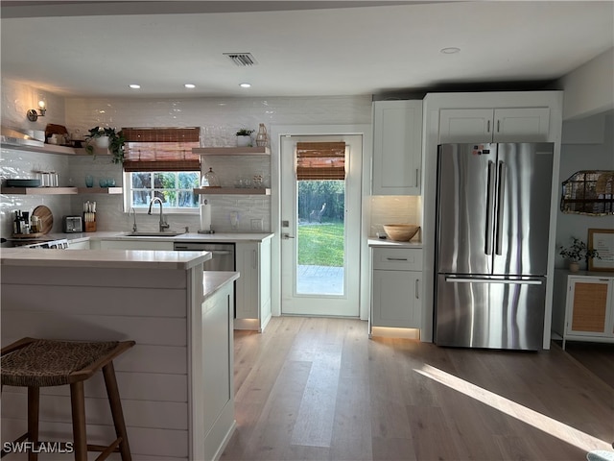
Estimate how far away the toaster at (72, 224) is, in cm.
474.6
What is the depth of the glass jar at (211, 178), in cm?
475.0
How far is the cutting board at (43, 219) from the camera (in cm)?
455.9
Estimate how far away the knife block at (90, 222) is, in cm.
491.4
